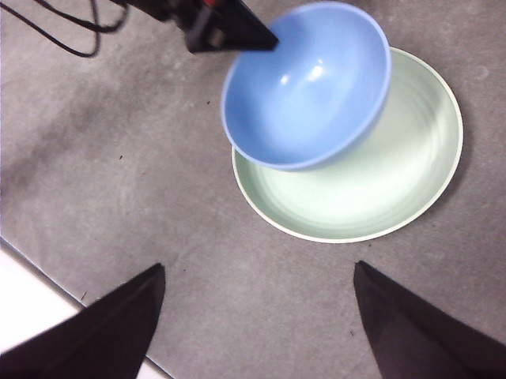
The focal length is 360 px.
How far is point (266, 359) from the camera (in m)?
0.29
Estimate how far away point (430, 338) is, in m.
0.08
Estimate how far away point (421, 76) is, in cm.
32.0
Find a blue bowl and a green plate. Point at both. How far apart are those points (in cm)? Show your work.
Blue bowl: at (307, 85), depth: about 32.8 cm
Green plate: at (395, 189), depth: about 30.5 cm
Gap across the image: about 12.0 cm
Depth gap = 32.8 - 30.5 = 2.3 cm
Total distance = sqrt(gap across the image^2 + depth gap^2) = sqrt(12.0^2 + 2.3^2) = 12.2 cm
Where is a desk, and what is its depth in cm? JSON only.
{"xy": [118, 158], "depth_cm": 41.8}
